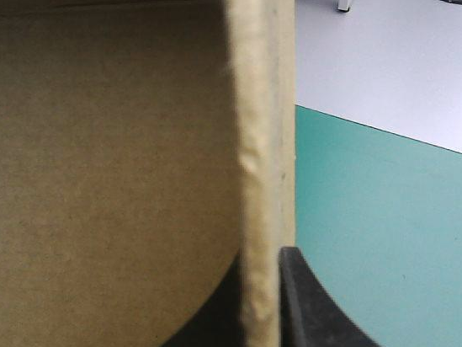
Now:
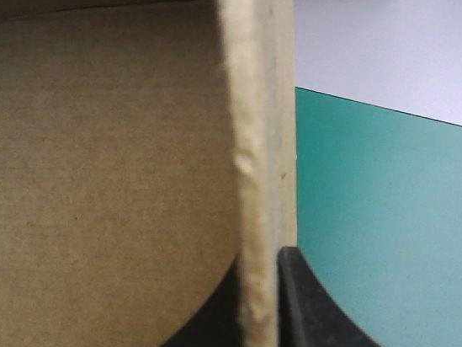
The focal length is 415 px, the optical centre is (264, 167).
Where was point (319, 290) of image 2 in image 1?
on the gripper
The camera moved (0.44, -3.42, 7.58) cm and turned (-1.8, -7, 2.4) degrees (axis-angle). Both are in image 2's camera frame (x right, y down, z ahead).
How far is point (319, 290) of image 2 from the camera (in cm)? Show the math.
Match in image 1: it moves with the camera, so can't triangulate
Depth ≈ 9.3 cm
